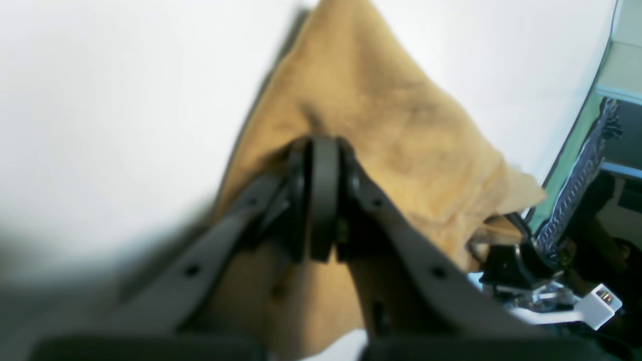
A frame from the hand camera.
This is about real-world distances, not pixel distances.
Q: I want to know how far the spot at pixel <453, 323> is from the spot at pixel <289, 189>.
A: The distance is about 2 inches.
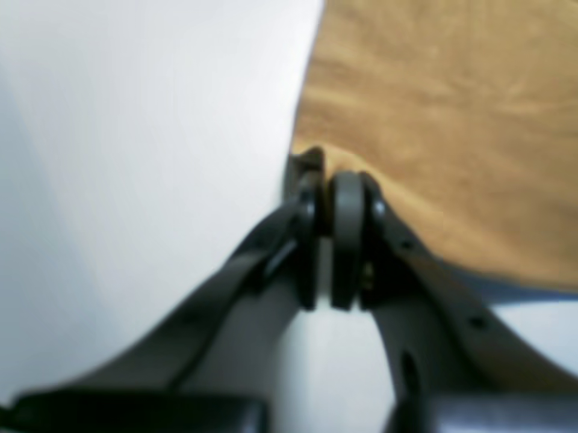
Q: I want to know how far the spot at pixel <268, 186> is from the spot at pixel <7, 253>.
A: The distance is about 4 inches.
